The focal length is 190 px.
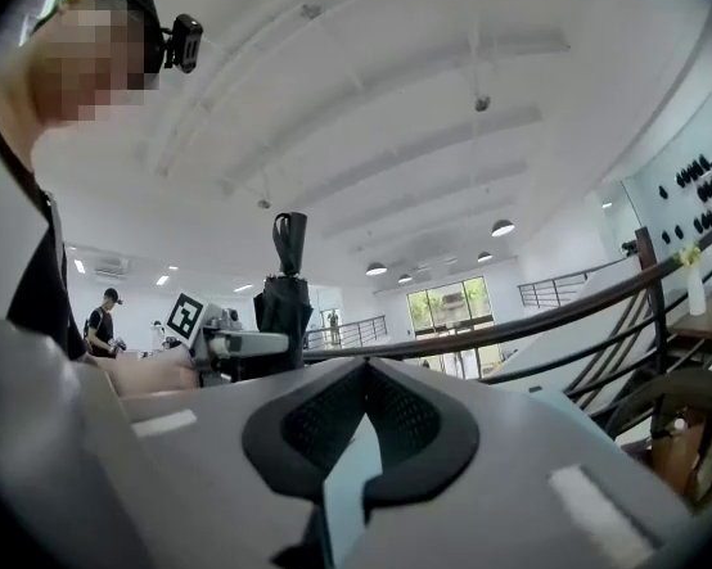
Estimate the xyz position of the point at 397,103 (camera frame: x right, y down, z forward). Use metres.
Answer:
(0.540, -2.451, 1.939)

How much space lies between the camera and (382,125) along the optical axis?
2.312m

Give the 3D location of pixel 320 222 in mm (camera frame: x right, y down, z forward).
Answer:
(-901, -1537, 4673)

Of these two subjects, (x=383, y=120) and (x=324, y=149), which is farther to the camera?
(x=324, y=149)

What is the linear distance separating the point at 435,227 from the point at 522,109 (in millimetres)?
3685

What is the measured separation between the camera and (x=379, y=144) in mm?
2686

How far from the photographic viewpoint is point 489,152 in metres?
2.746

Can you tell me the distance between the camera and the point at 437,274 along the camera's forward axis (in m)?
6.861

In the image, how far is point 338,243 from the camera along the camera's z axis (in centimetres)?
559.3

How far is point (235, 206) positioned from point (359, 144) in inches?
106.70

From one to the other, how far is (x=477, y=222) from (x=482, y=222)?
0.205 metres

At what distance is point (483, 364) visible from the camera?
22.722 ft

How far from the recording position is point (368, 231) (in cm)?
519.1

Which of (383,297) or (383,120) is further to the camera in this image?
(383,297)

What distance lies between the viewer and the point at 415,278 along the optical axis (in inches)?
283.77

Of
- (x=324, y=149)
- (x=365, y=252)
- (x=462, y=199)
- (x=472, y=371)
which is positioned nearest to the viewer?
(x=324, y=149)

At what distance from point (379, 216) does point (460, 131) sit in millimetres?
2609

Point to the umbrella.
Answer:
[285,293]
